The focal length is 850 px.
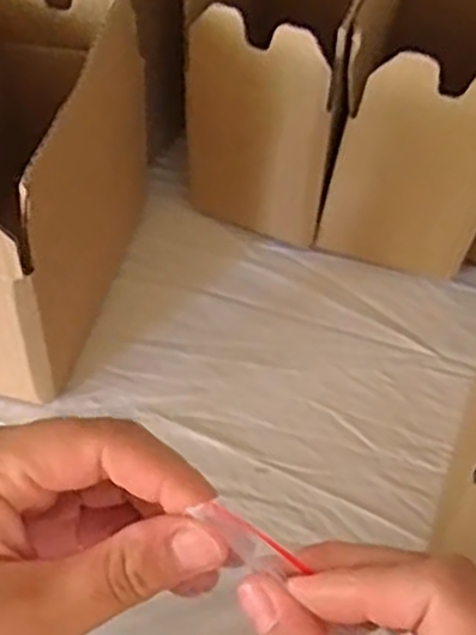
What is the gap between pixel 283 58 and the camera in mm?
491

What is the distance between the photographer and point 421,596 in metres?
0.20

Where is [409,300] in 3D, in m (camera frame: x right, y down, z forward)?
(0.117, -0.012, 0.593)

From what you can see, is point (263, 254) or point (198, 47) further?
point (263, 254)

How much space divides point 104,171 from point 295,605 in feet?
1.23

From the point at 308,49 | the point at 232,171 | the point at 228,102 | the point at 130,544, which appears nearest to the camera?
the point at 130,544

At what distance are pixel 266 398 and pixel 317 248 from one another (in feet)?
0.46

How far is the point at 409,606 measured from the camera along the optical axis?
0.20 metres

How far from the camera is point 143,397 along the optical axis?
520 millimetres

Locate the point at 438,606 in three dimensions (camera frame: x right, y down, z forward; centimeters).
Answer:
(4.5, 6.5, 19.3)

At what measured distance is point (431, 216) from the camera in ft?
1.82

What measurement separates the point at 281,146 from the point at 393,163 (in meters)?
0.07

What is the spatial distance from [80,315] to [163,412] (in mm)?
87

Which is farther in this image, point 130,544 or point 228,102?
point 228,102

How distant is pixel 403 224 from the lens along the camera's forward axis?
57.0 centimetres

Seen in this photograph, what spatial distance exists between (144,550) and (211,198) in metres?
0.43

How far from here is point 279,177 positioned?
0.57 meters

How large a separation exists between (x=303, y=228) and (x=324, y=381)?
0.12 meters

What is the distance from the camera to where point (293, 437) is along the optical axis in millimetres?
505

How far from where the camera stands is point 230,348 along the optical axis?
1.806 feet

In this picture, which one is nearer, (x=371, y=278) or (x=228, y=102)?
(x=228, y=102)

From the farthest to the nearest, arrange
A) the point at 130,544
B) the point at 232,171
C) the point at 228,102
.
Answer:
the point at 232,171 > the point at 228,102 > the point at 130,544

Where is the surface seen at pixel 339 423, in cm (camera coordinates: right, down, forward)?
(6.1, 6.4, 51.5)
